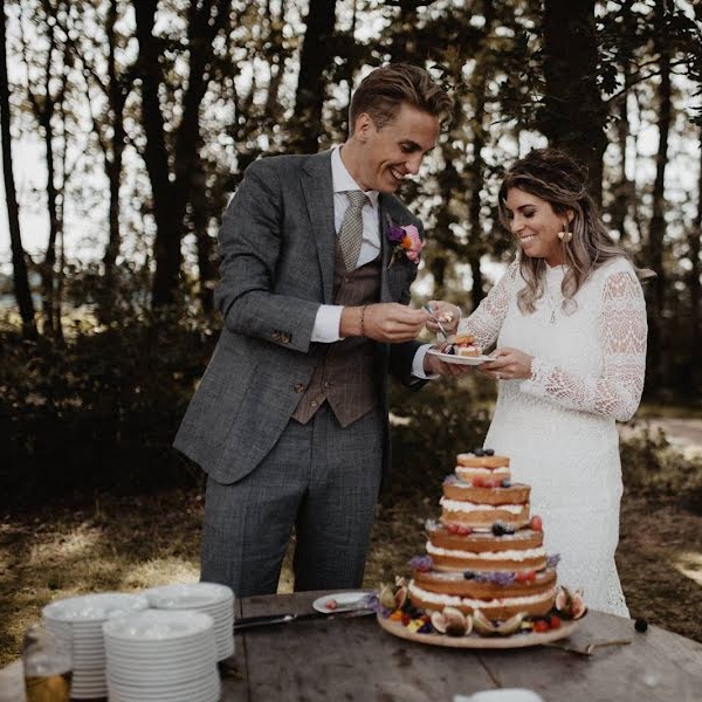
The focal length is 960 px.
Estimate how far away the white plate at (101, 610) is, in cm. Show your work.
Endpoints: (41, 613), (148, 604)
Real size ≈ 22.4 cm
Apparent size = √((148 − 41)² + (613 − 604)²) = 107 px
Depth = focal length × real size ÷ apparent size = 960 × 22.4 ÷ 107 = 201.0 cm
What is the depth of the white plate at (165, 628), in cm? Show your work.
Endpoints: (103, 629), (213, 625)
Real size ≈ 21.7 cm
Apparent size = √((213 − 103)² + (629 − 625)²) = 110 px
Depth = focal length × real size ÷ apparent size = 960 × 21.7 ÷ 110 = 189.4 cm
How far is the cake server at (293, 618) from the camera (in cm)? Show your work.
Endpoints: (233, 628), (373, 610)
Real size ≈ 37.4 cm
Apparent size = √((373 − 233)² + (628 − 610)²) = 141 px
Depth = focal length × real size ÷ apparent size = 960 × 37.4 ÷ 141 = 254.6 cm
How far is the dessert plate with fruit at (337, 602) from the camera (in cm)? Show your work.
Endpoints: (311, 606), (370, 598)
Real size ≈ 16.5 cm
Apparent size = √((370 − 311)² + (606 − 598)²) = 60 px
Depth = focal length × real size ÷ apparent size = 960 × 16.5 ÷ 60 = 264.0 cm
